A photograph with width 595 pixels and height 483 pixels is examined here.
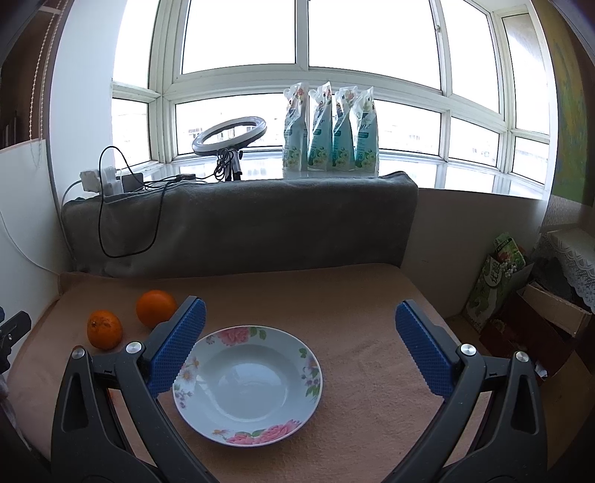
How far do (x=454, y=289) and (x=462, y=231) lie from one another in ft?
0.682

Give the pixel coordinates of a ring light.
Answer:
(230, 136)

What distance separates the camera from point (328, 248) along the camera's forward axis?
0.449m

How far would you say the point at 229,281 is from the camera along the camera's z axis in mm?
435

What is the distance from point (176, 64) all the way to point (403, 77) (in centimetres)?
123.4

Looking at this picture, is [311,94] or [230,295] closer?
[230,295]

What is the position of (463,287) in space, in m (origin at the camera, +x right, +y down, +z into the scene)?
(0.524, 0.166, 0.578)

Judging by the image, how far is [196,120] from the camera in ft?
3.312

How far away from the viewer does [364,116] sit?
52.5cm

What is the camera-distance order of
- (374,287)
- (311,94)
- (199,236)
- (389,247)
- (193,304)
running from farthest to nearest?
(311,94) → (389,247) → (374,287) → (199,236) → (193,304)

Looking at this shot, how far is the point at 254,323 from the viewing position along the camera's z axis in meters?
0.347

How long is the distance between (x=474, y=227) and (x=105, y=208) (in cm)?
87.3

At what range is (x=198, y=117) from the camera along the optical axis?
1.002 meters

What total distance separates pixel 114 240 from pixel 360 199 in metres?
0.510

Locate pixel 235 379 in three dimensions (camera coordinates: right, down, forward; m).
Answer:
(-0.082, 0.188, 0.246)

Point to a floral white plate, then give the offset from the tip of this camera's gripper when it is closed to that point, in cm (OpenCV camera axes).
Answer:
(247,385), offset (-6.6, 15.3, 11.1)

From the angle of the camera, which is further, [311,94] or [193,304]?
[311,94]

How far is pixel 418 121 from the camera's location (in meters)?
1.105

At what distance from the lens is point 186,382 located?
215 mm
